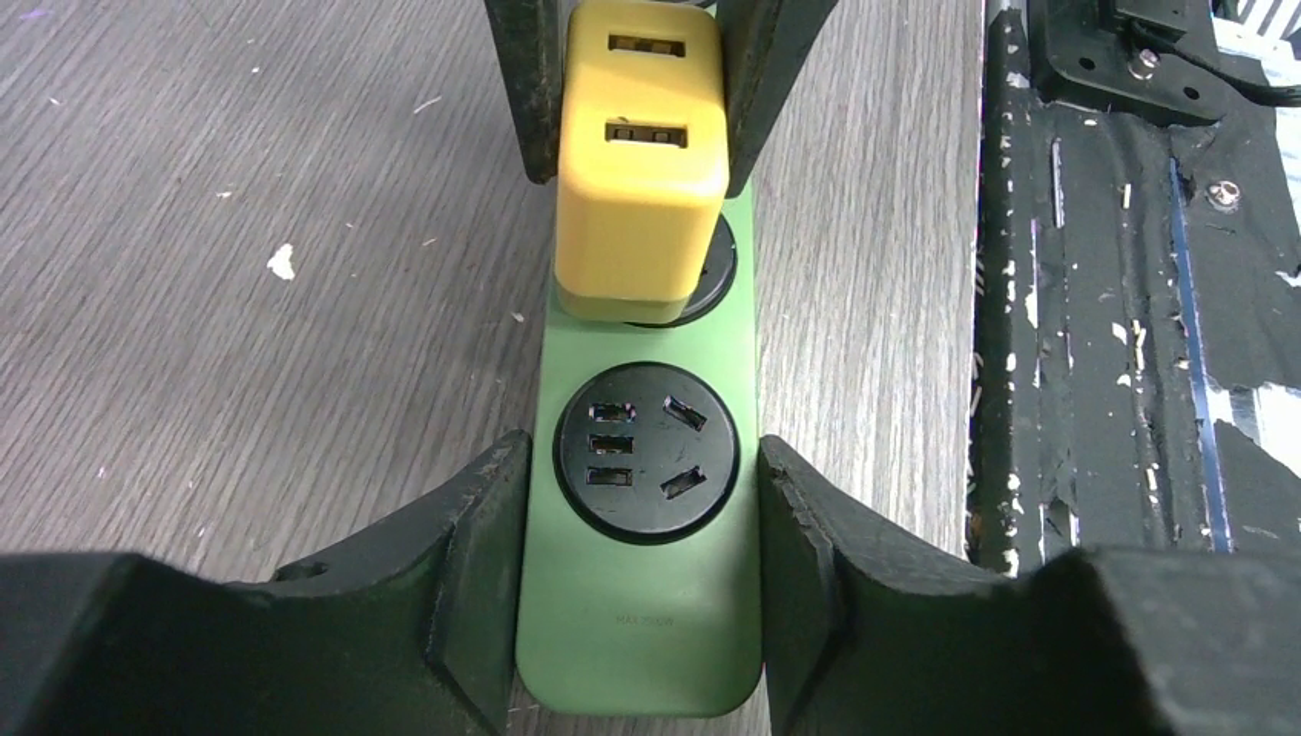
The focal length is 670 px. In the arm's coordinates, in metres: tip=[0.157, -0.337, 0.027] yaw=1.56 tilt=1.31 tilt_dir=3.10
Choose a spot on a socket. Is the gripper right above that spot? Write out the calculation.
Socket: at (648, 463)
Spot straight below the gripper: (639, 451)
Offset right in the picture ≈ -0.001 m
Offset up in the picture ≈ -0.009 m
Picture right, in the arm's axes = (cos(yaw), sin(yaw)) = (cos(1.56), sin(1.56)) = (0.011, 1.000)
Picture up, in the arm's axes = (-sin(yaw), cos(yaw)) = (-1.000, 0.011)
Move = offset right × picture right + offset up × picture up = -0.001 × (0.011, 1.000) + (-0.009) × (-1.000, 0.011) = (0.009, -0.001) m
New position = tip + move = (0.157, -0.337) + (0.009, -0.001) = (0.166, -0.338) m
Length of the move = √(0.009² + (-0.001)²) = 0.009 m
Lined up (within 0.02 m)? 0.009 < 0.02, so yes
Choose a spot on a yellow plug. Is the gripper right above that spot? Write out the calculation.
Yellow plug: at (643, 118)
Spot straight below the gripper: (639, 451)
Offset right in the picture ≈ -0.006 m
Offset up in the picture ≈ 0.030 m
Picture right, in the arm's axes = (cos(yaw), sin(yaw)) = (cos(1.56), sin(1.56)) = (0.011, 1.000)
Picture up, in the arm's axes = (-sin(yaw), cos(yaw)) = (-1.000, 0.011)
Move = offset right × picture right + offset up × picture up = -0.006 × (0.011, 1.000) + 0.030 × (-1.000, 0.011) = (-0.030, -0.006) m
New position = tip + move = (0.157, -0.337) + (-0.030, -0.006) = (0.127, -0.343) m
Length of the move = √((-0.030)² + (-0.006)²) = 0.031 m
Lined up (within 0.02 m)? 0.031 ≥ 0.02, so no
